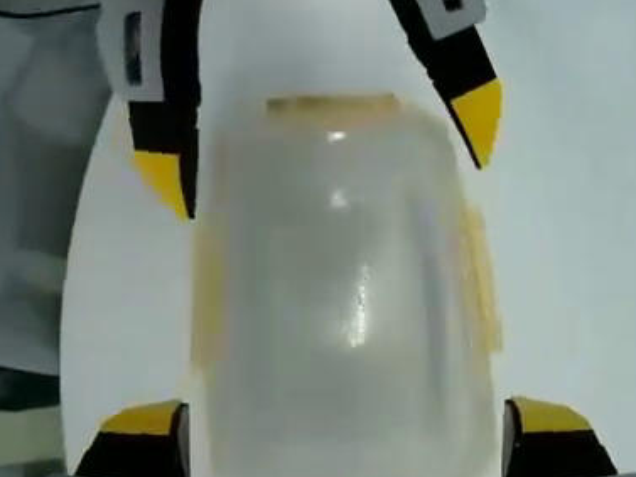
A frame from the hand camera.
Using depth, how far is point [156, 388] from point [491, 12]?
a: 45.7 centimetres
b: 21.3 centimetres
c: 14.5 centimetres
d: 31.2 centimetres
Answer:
a
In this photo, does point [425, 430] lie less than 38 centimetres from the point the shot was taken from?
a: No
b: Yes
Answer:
b
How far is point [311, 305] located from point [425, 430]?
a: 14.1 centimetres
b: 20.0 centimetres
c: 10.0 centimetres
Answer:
c
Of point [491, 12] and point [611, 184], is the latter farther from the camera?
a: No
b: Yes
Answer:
a
